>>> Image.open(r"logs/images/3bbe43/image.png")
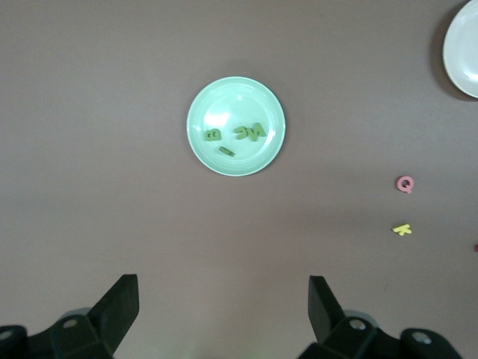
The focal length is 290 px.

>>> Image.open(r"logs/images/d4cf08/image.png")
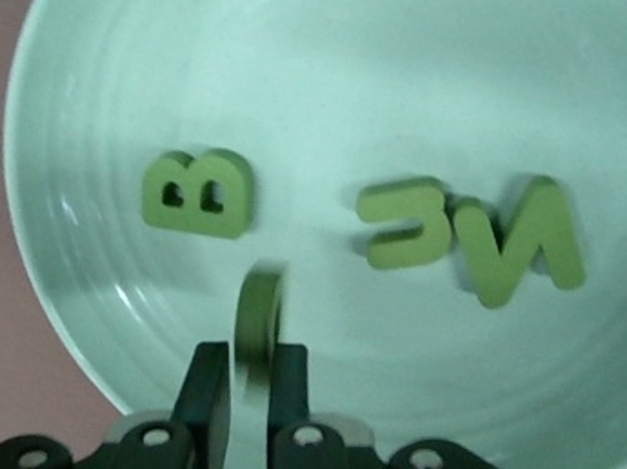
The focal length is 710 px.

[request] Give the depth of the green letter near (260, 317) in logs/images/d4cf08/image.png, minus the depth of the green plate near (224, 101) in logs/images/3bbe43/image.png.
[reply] -45.0cm
